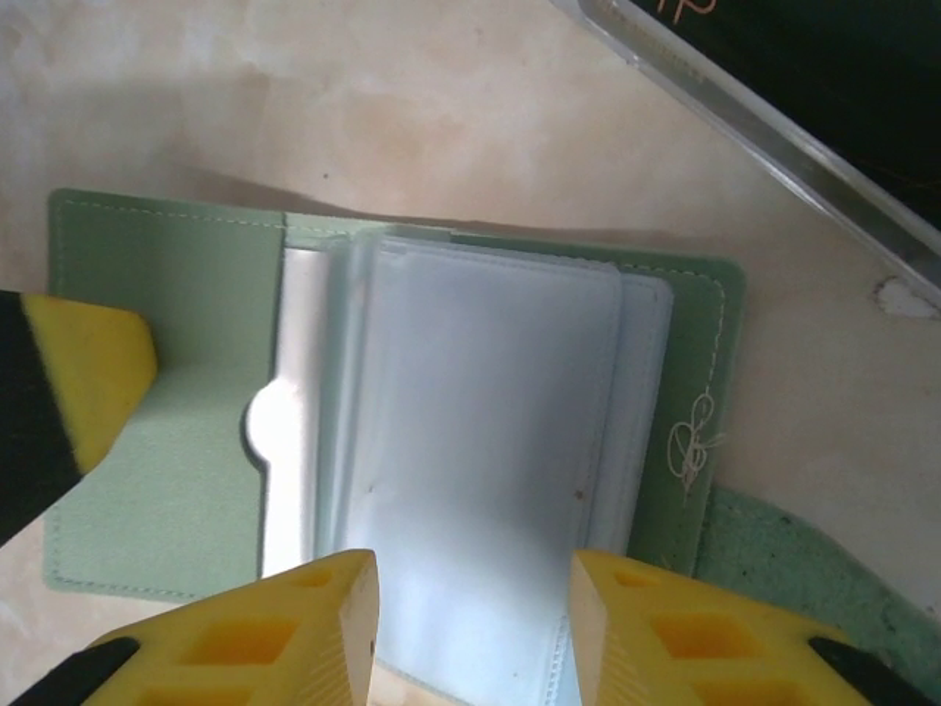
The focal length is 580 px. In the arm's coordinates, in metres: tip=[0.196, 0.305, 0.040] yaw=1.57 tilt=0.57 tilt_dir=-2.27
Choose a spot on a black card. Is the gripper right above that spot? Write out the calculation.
Black card: at (824, 68)
Spot straight below the gripper: (526, 527)
Offset right in the picture ≈ 0.046 m
Offset up in the picture ≈ 0.076 m
Picture right, in the arm's axes = (cos(yaw), sin(yaw)) = (cos(1.57), sin(1.57)) = (0.001, 1.000)
Picture up, in the arm's axes = (-sin(yaw), cos(yaw)) = (-1.000, 0.001)
Move = offset right × picture right + offset up × picture up = 0.046 × (0.001, 1.000) + 0.076 × (-1.000, 0.001) = (-0.076, 0.046) m
Target = tip + move = (0.196, 0.305) + (-0.076, 0.046) = (0.120, 0.351) m
Distance to move = √((-0.076)² + 0.046²) = 0.089 m
Lined up (within 0.02 m)? 0.089 ≥ 0.02, so no
